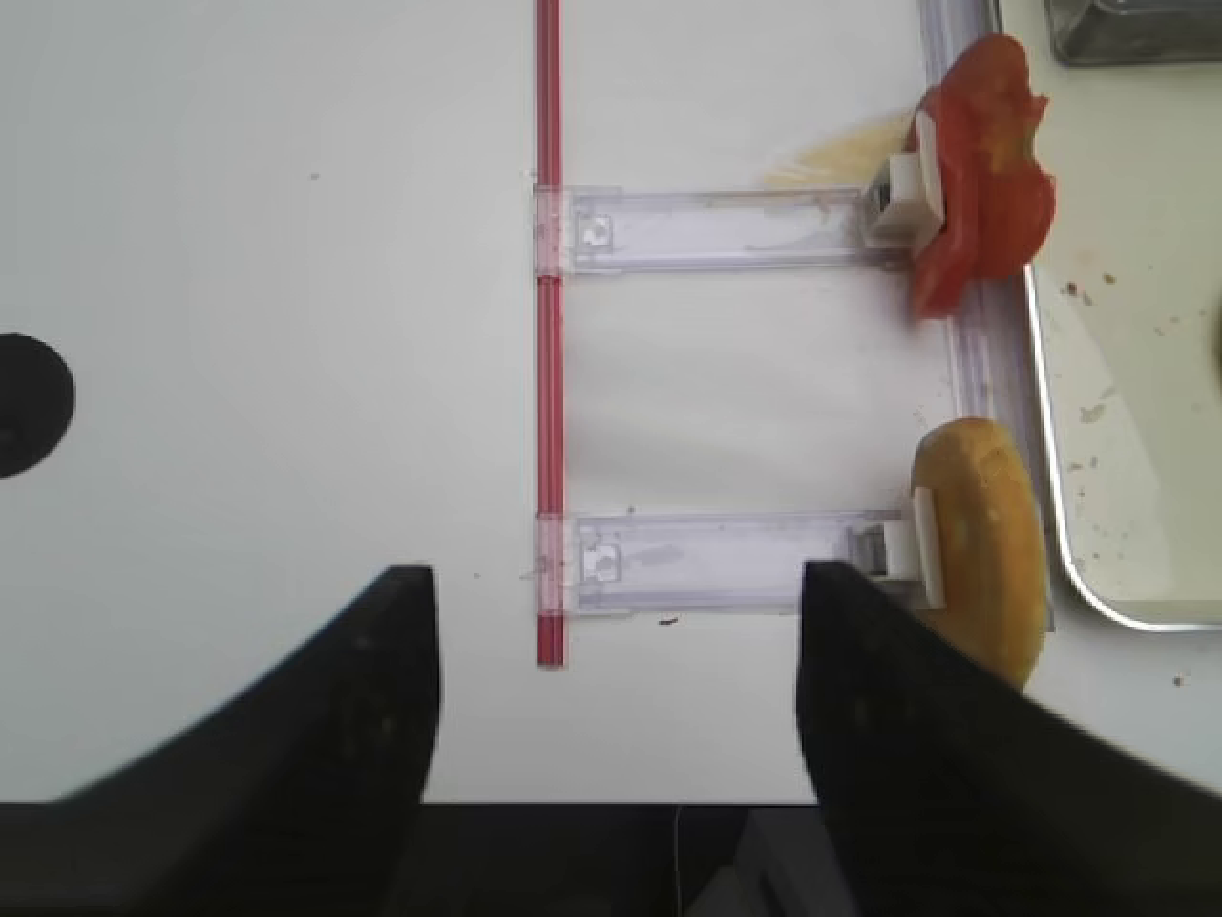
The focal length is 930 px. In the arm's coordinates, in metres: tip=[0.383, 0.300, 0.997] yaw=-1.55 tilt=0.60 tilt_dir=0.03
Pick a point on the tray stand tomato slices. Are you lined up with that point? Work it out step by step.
Tray stand tomato slices: pixel (982, 174)
Going straight down, the gripper lands at: (614, 628)
Offset right in the picture ≈ 0.134 m
Offset up in the picture ≈ 0.160 m
Picture right, in the arm's axes = (cos(yaw), sin(yaw)) = (cos(-1.55), sin(-1.55)) = (0.021, -1.000)
Picture up, in the arm's axes = (-sin(yaw), cos(yaw)) = (1.000, 0.021)
Move = offset right × picture right + offset up × picture up = 0.134 × (0.021, -1.000) + 0.160 × (1.000, 0.021) = (0.163, -0.131) m
New position = tip + move = (0.383, 0.300) + (0.163, -0.131) = (0.546, 0.169) m
Distance to move = √(0.163² + (-0.131)²) = 0.209 m
Lined up (within 0.02 m)? 0.209 ≥ 0.02, so no
